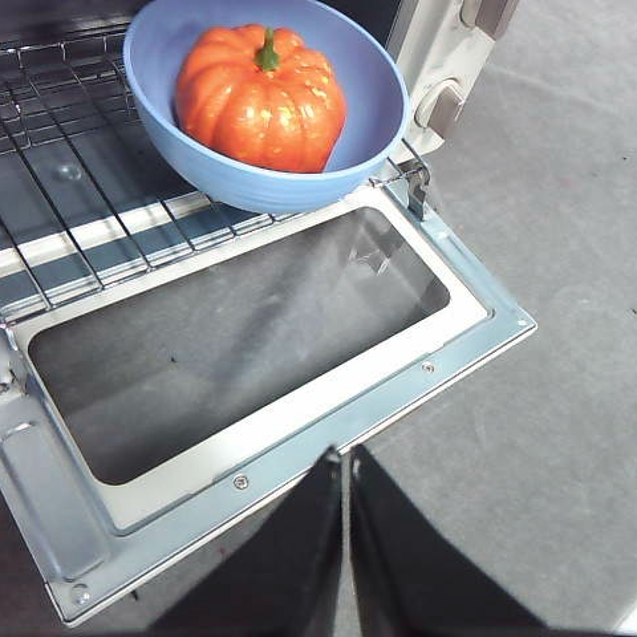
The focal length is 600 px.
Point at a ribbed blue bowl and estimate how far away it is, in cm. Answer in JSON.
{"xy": [364, 81], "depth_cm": 34.3}
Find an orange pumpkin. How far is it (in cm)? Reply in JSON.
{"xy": [260, 100], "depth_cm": 29.0}
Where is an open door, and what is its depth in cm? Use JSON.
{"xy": [471, 311], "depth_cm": 36.8}
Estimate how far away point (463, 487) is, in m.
0.346
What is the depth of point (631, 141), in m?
0.586
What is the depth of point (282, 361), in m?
0.358
